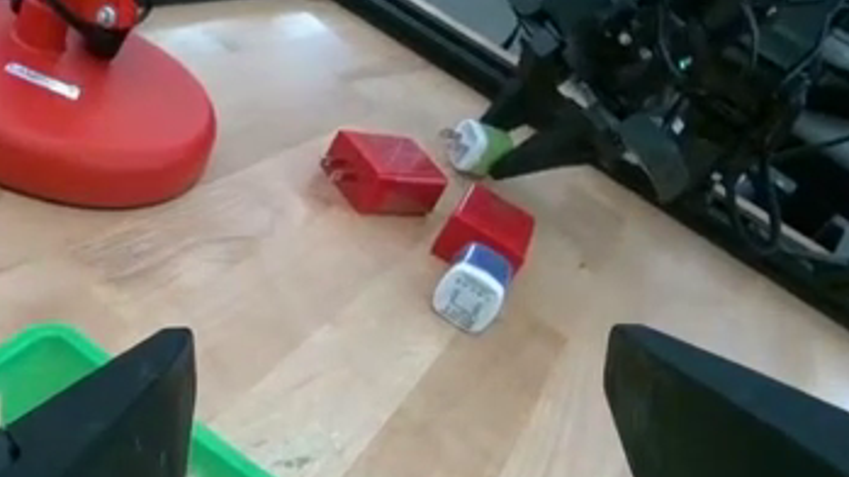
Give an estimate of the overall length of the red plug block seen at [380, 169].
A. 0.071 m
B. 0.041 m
A
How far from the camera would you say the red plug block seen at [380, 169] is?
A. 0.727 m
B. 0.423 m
B
